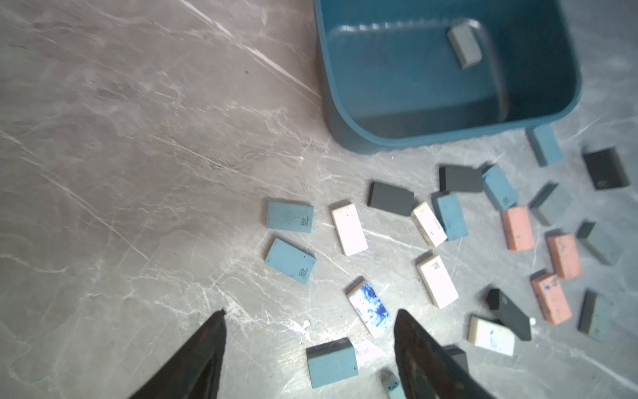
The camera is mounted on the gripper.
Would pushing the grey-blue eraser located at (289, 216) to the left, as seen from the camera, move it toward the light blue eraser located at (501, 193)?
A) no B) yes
A
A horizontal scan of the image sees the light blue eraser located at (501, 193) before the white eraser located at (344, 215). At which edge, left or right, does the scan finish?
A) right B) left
B
